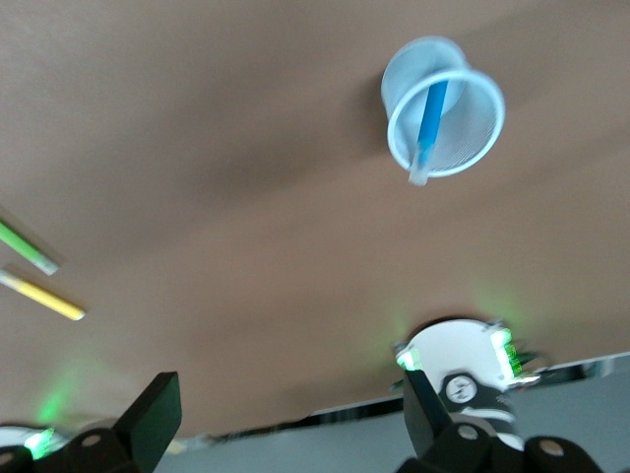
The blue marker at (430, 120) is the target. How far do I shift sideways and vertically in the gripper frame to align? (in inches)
Move the gripper 4.3 inches right and 5.5 inches up.
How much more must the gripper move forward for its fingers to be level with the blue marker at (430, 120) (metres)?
Roughly 0.176 metres.
